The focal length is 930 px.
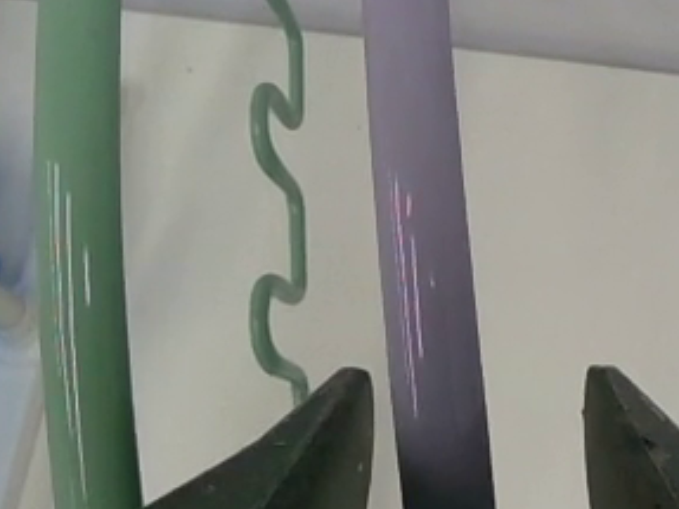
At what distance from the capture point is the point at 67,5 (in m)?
0.136

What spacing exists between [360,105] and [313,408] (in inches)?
22.37

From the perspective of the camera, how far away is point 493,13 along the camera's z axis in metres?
0.637

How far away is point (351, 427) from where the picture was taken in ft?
0.407

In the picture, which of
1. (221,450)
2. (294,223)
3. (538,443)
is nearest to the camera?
(538,443)

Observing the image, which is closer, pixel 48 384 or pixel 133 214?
pixel 48 384

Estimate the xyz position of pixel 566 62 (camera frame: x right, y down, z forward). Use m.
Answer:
(0.164, -0.139, 0.655)

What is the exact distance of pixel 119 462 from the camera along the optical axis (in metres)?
0.128

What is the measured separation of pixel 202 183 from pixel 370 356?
179mm

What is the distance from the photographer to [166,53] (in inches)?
28.58

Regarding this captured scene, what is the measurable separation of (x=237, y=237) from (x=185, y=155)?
0.079 m

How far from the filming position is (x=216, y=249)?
2.148 ft

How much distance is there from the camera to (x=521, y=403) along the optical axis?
0.570 metres

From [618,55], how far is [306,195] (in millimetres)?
243

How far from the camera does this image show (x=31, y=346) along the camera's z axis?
623mm

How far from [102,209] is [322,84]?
570 mm

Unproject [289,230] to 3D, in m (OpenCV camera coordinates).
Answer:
(-0.031, -0.016, 0.643)

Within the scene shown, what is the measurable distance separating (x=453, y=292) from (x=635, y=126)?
54.8 centimetres

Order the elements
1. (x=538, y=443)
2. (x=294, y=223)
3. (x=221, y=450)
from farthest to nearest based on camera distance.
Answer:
(x=294, y=223) > (x=221, y=450) > (x=538, y=443)

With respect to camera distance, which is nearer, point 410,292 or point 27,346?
point 410,292

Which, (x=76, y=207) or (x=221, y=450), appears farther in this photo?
(x=221, y=450)

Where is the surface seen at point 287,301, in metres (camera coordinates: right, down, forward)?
(-0.032, 0.031, 0.621)

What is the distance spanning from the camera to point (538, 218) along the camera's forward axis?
0.613 meters
